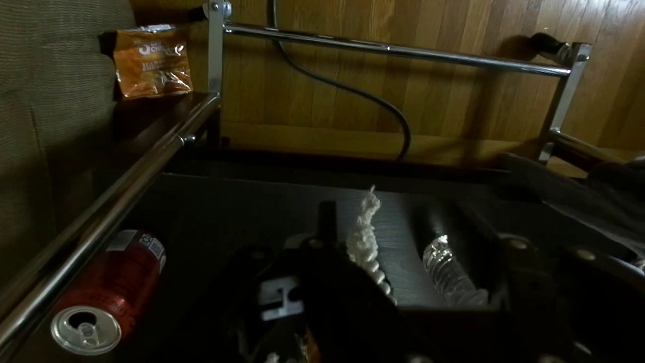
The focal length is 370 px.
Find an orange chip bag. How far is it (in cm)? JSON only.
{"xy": [151, 57], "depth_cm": 70.3}
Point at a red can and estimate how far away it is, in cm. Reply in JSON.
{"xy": [97, 310], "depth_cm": 30.3}
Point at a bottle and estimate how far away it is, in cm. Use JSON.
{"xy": [460, 294], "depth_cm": 38.3}
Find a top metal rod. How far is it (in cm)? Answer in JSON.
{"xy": [240, 29], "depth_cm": 69.0}
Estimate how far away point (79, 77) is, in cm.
57.5
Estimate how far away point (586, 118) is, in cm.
88.1
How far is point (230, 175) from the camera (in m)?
0.41
